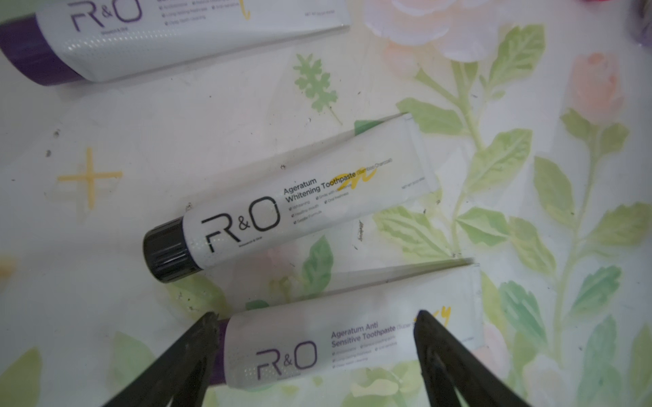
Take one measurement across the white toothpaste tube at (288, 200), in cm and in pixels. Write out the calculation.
Physical span ~ 15.8 cm
Edge pixels: (144, 254), (424, 151)
Span in the image = sqrt((424 - 144)**2 + (254 - 151)**2) = 298 px
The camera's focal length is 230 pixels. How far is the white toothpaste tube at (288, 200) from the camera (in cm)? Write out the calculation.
Distance from the camera = focal length * physical span / span in the image = 230 * 15.8 / 298 = 12.2 cm
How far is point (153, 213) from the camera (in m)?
0.129
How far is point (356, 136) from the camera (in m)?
0.133
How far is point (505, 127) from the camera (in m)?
0.141
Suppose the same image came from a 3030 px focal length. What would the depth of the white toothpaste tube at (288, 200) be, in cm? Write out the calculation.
Distance from the camera = focal length * physical span / span in the image = 3030 * 15.8 / 298 = 160.7 cm
